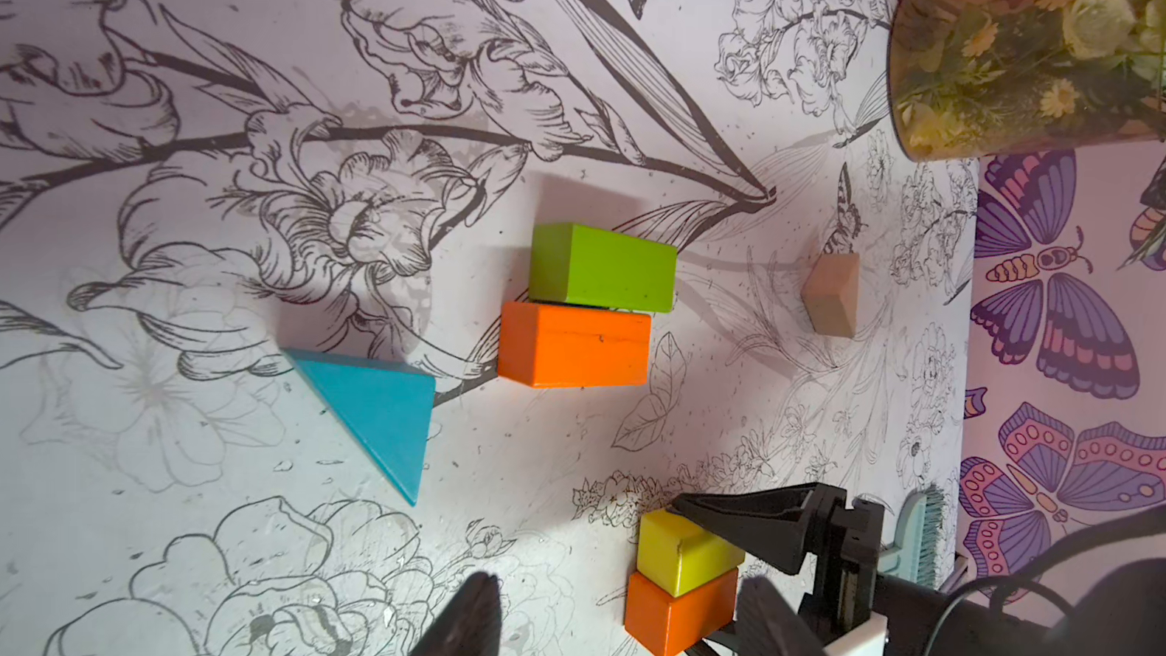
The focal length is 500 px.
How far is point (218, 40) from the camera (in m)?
0.144
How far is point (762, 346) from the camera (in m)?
0.338
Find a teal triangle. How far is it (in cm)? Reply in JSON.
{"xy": [372, 409], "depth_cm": 15.1}
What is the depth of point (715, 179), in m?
0.293
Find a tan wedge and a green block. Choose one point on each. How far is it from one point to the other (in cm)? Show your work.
Tan wedge: at (832, 293), depth: about 34.9 cm
Green block: at (601, 267), depth: about 20.5 cm
Gap across the image: about 15.6 cm
Depth gap = 34.9 - 20.5 = 14.4 cm
Total distance = sqrt(gap across the image^2 + depth gap^2) = sqrt(15.6^2 + 14.4^2) = 21.2 cm
